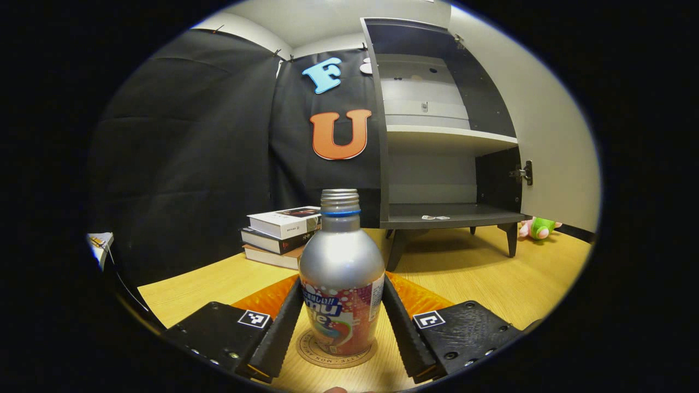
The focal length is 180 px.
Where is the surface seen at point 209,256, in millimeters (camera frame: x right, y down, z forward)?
(-606, 294, 549)

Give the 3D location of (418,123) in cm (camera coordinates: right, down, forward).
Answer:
(24.3, -29.3, 51.6)

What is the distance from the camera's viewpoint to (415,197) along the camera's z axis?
1.757 feet

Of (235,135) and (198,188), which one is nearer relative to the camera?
(198,188)

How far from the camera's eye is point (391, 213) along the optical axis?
38.9cm

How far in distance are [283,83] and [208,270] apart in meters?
1.155

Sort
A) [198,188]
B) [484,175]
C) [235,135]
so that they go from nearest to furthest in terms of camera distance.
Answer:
1. [484,175]
2. [198,188]
3. [235,135]

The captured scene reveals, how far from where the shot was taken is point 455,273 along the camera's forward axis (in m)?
0.291

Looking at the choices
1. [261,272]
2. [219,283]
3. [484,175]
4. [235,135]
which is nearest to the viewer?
[219,283]

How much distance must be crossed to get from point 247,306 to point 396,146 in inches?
17.47

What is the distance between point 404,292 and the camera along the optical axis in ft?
0.332

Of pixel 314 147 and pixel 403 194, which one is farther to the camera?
pixel 314 147

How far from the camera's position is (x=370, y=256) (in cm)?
10.5

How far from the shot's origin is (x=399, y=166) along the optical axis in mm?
535

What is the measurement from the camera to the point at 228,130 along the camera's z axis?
613 mm

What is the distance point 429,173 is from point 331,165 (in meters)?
0.417

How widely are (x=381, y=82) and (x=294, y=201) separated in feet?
2.376

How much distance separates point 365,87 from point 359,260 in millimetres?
964

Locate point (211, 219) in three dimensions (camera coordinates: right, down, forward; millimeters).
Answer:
(-584, 105, 574)

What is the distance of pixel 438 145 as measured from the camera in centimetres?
36.7

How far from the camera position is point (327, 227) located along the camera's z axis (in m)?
0.110

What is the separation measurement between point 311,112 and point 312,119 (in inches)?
2.19

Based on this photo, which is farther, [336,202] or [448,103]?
[448,103]
